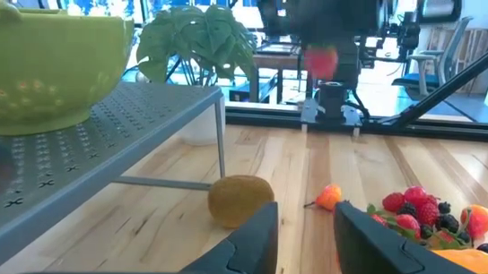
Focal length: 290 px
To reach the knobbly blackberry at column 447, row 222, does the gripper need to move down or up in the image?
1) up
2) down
2

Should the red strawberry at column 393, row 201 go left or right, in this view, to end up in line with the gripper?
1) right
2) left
2

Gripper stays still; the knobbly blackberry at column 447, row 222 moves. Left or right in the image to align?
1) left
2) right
1

